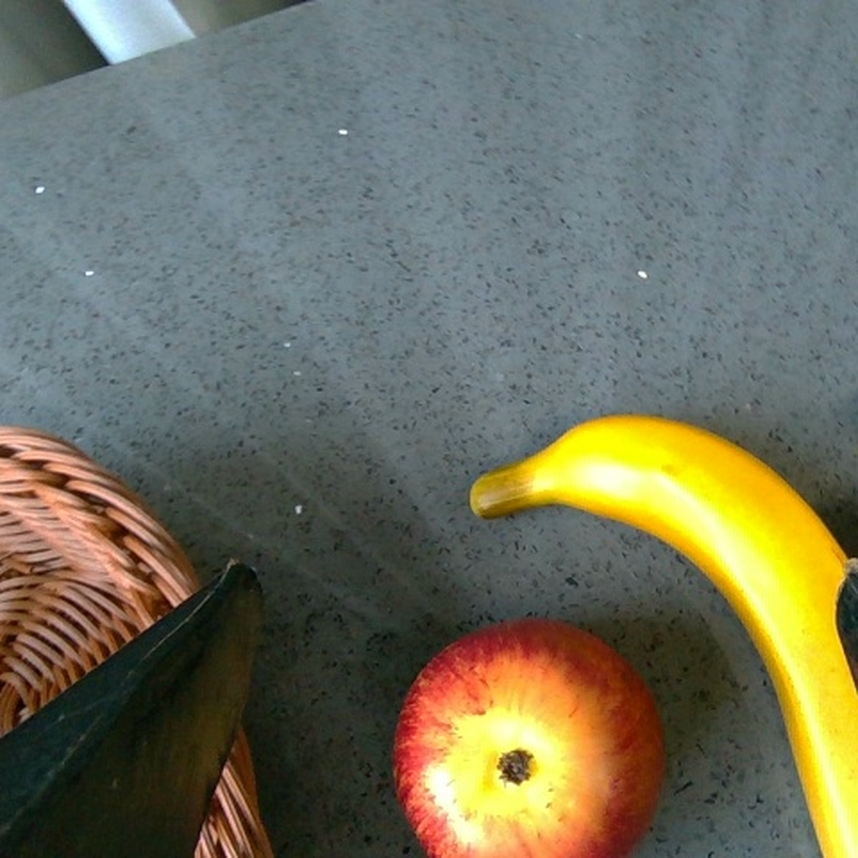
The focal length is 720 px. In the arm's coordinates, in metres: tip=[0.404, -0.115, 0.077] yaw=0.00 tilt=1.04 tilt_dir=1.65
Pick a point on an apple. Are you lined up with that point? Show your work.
Apple: pixel (528, 733)
Spot straight below the gripper: (551, 695)
Offset right in the image: about -0.006 m
Offset up in the image: about -0.009 m
Image right, in the arm's axes = (cos(yaw), sin(yaw)) = (cos(0.00), sin(0.00)) = (1.000, 0.000)
Image up, in the arm's axes = (-sin(yaw), cos(yaw)) = (0.000, 1.000)
Move = offset right * image right + offset up * image up = -0.006 * (1.000, 0.000) + (-0.009) * (0.000, 1.000) = (-0.006, -0.009) m
Target = tip + move = (0.404, -0.115) + (-0.006, -0.009) = (0.398, -0.124) m
Distance to move = sqrt((-0.006)^2 + (-0.009)^2) = 0.011 m
Lined up (within 0.02 m)? 0.011 < 0.02, so yes
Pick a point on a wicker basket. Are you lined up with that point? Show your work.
Wicker basket: pixel (40, 563)
Spot straight below the gripper: (551, 695)
Offset right in the image: about -0.188 m
Offset up in the image: about 0.054 m
Image right, in the arm's axes = (cos(yaw), sin(yaw)) = (cos(0.00), sin(0.00)) = (1.000, 0.000)
Image up, in the arm's axes = (-sin(yaw), cos(yaw)) = (0.000, 1.000)
Move = offset right * image right + offset up * image up = -0.188 * (1.000, 0.000) + 0.054 * (0.000, 1.000) = (-0.188, 0.054) m
Target = tip + move = (0.404, -0.115) + (-0.188, 0.054) = (0.216, -0.061) m
Distance to move = sqrt((-0.188)^2 + 0.054^2) = 0.196 m
Lined up (within 0.02 m)? 0.196 >= 0.02, so no
